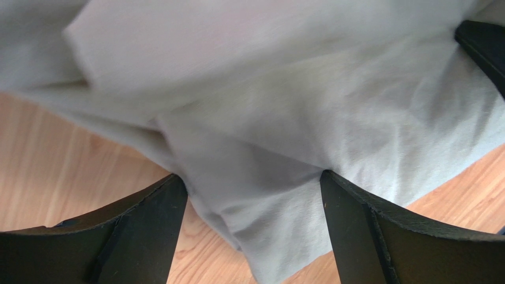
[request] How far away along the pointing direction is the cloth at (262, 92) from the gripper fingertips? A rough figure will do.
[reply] Looks like 25 mm.
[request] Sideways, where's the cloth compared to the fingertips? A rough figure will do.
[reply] My estimate is 4 mm right.
